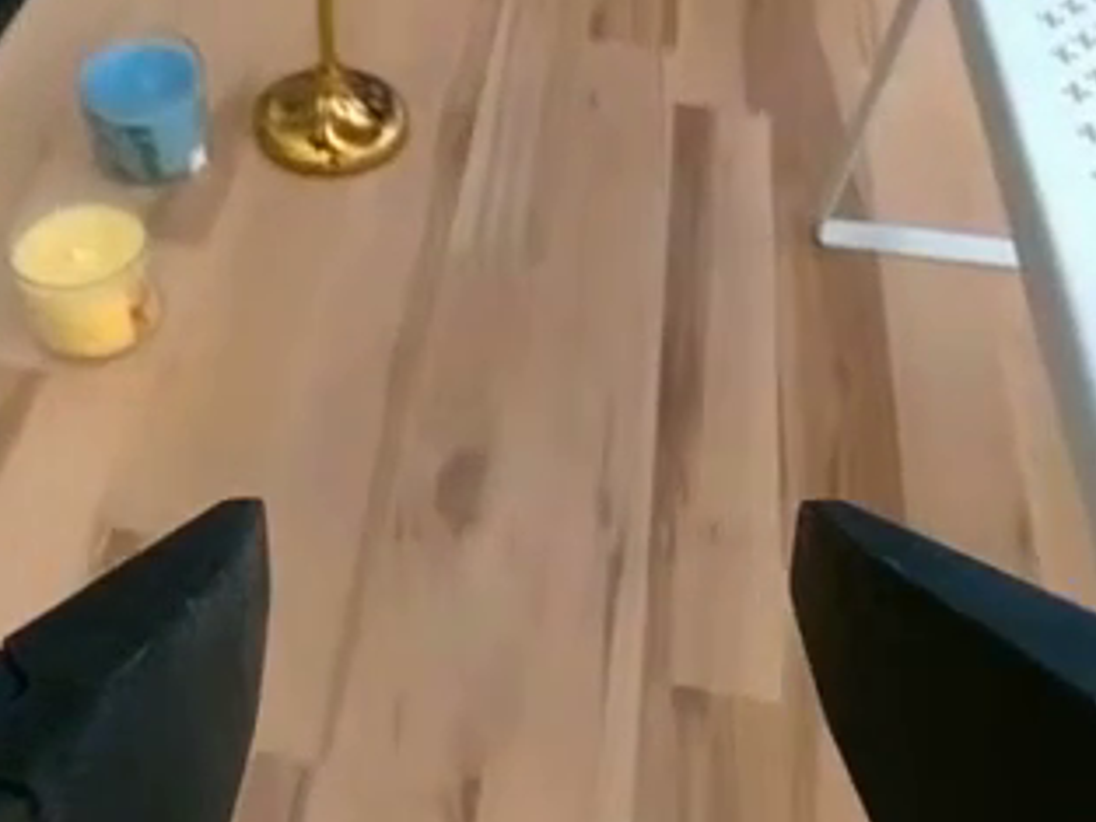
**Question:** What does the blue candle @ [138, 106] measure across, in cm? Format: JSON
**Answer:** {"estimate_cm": 4.8}

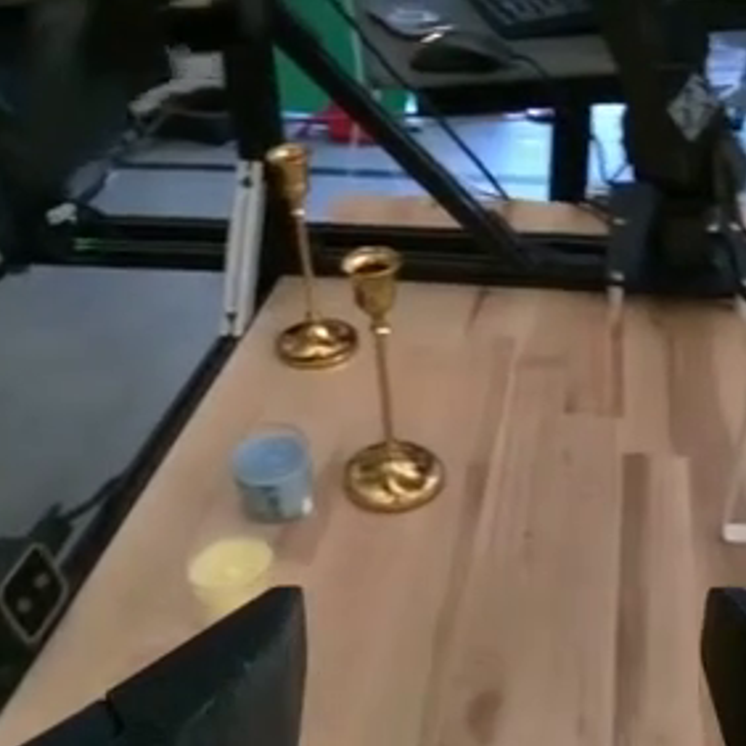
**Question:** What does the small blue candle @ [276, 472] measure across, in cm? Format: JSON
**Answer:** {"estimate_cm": 4.8}

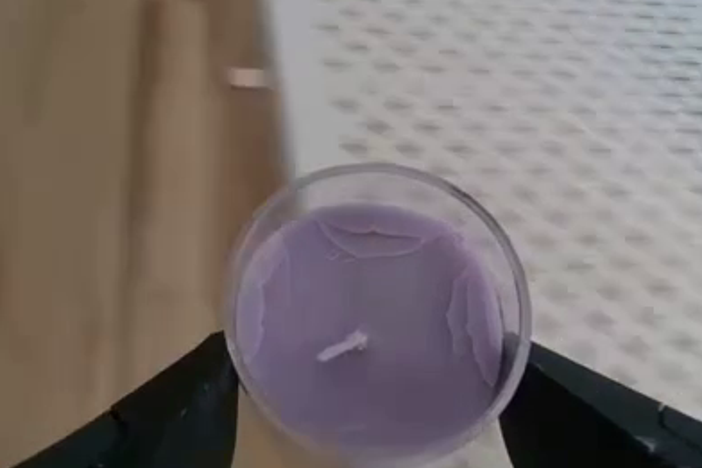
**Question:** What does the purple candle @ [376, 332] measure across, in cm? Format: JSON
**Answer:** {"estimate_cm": 5.2}

